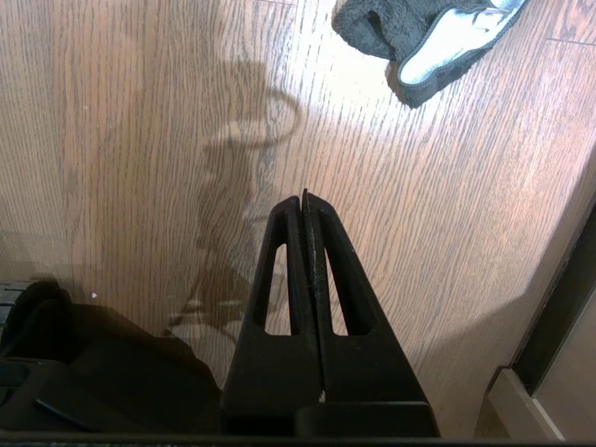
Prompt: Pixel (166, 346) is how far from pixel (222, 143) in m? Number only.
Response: 0.304

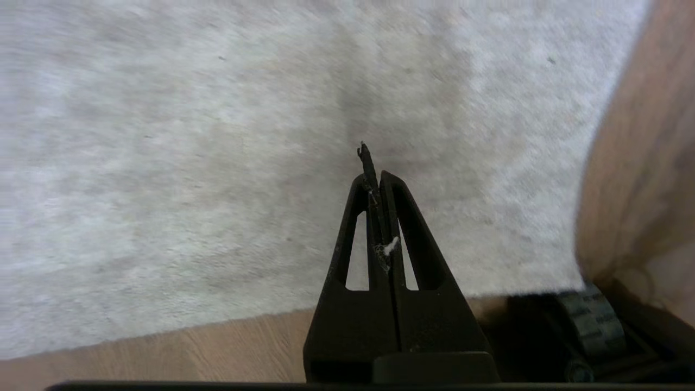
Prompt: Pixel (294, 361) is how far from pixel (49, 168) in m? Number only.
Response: 0.368

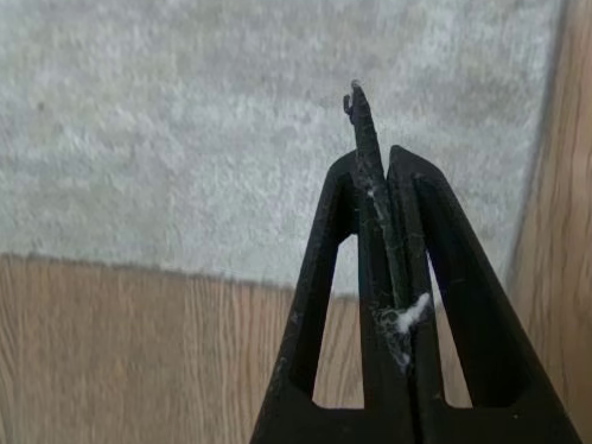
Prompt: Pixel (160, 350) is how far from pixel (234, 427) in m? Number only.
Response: 0.082

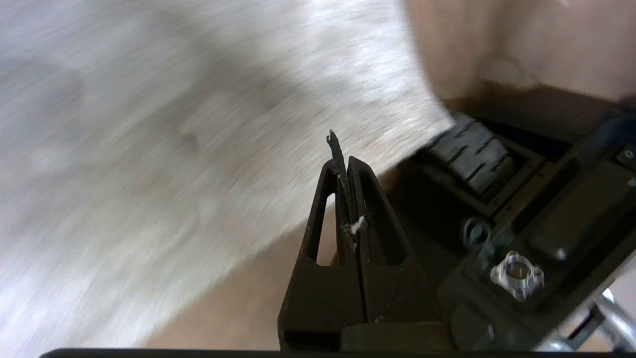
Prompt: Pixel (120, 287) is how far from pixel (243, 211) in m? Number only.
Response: 0.126

